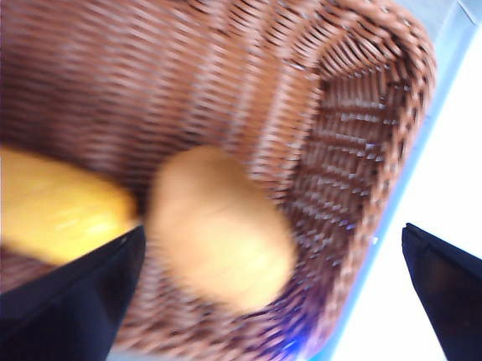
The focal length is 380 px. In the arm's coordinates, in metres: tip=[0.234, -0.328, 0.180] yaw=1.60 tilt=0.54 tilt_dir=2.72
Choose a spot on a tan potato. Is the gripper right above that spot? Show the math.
Tan potato: at (219, 227)
Going straight down, the gripper lands at: (239, 227)
Offset right in the image ~ -0.010 m
Offset up in the image ~ 0.000 m
Image right, in the arm's axes = (cos(yaw), sin(yaw)) = (cos(1.60), sin(1.60)) = (-0.029, 1.000)
Image up, in the arm's axes = (-sin(yaw), cos(yaw)) = (-1.000, -0.029)
Move = offset right * image right + offset up * image up = -0.010 * (-0.029, 1.000) + 0.000 * (-1.000, -0.029) = (0.000, -0.010) m
Goal = tip + move = (0.234, -0.328) + (0.000, -0.010) = (0.234, -0.338) m
Length of the move = sqrt(0.000**2 + (-0.010)**2) = 0.010 m
Lined up (within 0.02 m)? 0.010 < 0.02, so yes
